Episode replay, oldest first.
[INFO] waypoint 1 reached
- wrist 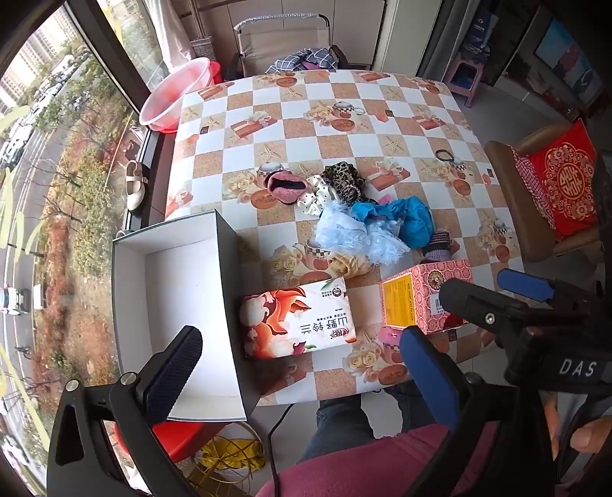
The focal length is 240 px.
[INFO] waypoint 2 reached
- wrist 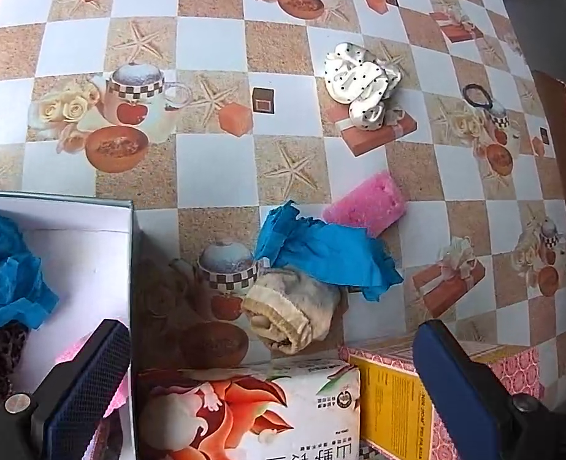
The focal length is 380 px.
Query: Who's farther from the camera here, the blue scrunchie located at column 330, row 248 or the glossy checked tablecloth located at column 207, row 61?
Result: glossy checked tablecloth
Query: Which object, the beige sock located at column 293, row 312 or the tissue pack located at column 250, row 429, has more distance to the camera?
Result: beige sock
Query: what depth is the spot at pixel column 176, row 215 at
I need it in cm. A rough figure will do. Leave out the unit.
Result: 28
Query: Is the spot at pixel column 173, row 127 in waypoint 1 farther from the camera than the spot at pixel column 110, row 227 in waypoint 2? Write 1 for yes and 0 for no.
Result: 1
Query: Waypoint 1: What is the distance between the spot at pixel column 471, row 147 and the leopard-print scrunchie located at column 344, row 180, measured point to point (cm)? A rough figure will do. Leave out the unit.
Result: 40
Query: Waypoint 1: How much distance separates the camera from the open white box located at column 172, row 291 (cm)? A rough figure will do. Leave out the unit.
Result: 38
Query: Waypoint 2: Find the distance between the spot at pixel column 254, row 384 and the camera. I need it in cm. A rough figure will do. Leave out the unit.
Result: 23
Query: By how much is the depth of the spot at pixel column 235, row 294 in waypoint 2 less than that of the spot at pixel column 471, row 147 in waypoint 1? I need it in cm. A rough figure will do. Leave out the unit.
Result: 14
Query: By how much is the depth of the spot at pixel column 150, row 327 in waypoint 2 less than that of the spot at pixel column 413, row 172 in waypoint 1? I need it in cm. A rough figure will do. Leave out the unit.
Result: 15
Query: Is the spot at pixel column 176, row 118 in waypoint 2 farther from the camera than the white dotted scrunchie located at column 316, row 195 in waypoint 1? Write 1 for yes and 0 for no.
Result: 0
